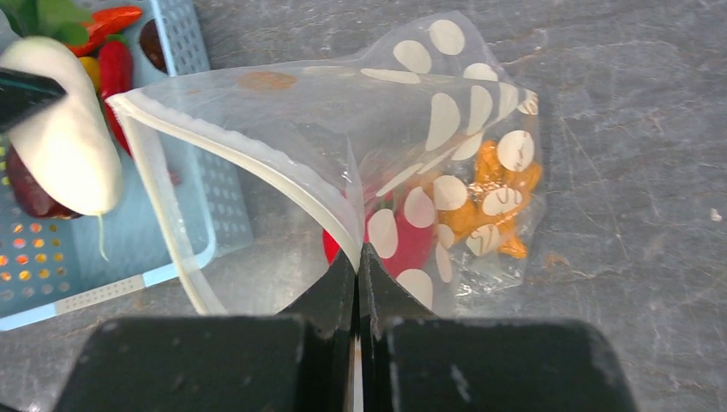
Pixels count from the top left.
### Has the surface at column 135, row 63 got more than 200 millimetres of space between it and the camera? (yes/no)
yes

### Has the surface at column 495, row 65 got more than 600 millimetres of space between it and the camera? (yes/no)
no

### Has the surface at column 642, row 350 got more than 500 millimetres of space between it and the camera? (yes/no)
no

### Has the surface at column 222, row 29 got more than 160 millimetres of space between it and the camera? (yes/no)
yes

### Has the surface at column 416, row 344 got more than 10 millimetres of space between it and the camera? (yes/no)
yes

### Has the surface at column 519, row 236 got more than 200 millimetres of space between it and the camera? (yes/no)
yes

